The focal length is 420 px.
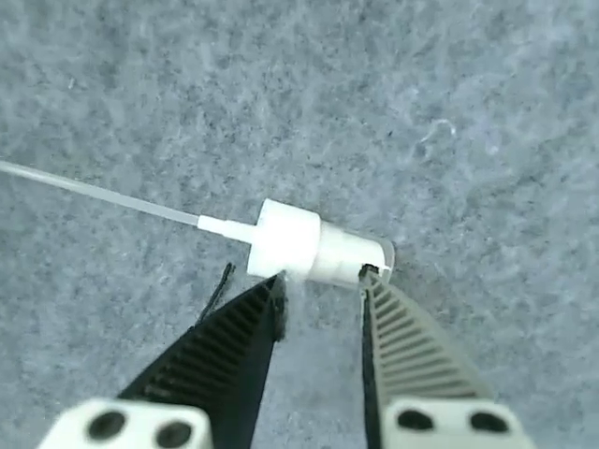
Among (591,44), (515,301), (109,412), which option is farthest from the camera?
(515,301)

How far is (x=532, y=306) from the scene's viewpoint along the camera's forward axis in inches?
5.53

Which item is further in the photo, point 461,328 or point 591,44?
point 461,328

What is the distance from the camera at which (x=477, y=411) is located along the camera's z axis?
75 mm

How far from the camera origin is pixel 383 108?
115 mm

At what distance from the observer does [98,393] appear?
0.162m

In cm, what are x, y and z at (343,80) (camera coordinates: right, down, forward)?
(1.2, -3.9, 11.3)

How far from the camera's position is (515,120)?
116mm

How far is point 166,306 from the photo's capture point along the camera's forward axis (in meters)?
0.145

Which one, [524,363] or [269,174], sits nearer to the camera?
[269,174]

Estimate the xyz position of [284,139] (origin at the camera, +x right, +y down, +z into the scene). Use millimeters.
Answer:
(-4, -24, 120)

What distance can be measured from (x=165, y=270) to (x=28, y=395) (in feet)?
0.274

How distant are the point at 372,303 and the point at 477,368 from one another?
0.066 m

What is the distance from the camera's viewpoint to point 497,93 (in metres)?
0.113

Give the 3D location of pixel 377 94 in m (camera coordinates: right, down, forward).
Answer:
(0.021, -0.035, 0.114)

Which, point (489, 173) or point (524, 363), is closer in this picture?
point (489, 173)

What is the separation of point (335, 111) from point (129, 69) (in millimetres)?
57

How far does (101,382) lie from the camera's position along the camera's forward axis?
0.160 metres

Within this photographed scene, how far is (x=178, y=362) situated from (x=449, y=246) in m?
0.086

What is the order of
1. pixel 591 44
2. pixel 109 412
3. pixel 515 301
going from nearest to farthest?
pixel 109 412 → pixel 591 44 → pixel 515 301

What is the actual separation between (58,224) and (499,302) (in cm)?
14.4

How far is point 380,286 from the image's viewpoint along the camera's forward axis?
0.116 m

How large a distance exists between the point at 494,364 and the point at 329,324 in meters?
0.061
